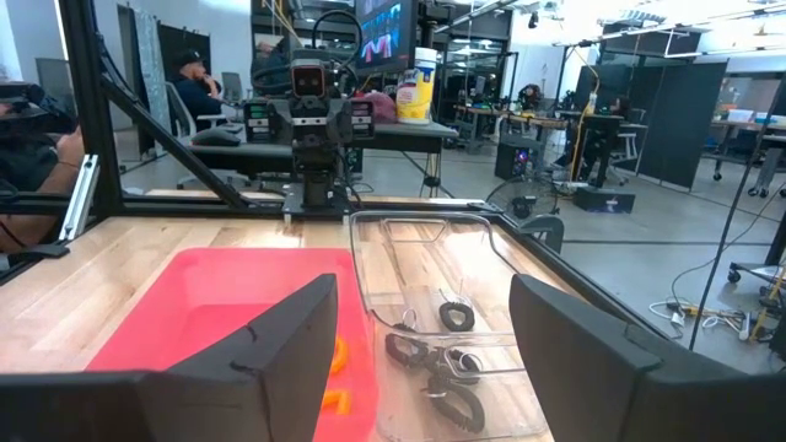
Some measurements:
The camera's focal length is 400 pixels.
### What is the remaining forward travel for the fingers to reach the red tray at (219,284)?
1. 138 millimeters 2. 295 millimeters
2

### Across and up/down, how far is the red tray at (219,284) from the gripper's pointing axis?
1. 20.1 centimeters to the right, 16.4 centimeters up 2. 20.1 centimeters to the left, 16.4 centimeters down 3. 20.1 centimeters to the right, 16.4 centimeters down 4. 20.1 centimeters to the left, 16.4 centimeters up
2

